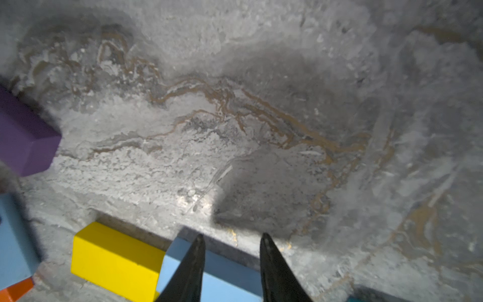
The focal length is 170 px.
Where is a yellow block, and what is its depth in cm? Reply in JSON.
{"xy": [114, 261], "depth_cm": 10.4}
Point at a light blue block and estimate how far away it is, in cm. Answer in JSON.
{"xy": [232, 282], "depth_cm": 9.9}
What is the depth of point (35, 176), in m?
0.118
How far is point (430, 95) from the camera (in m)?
0.080
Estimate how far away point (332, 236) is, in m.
0.098
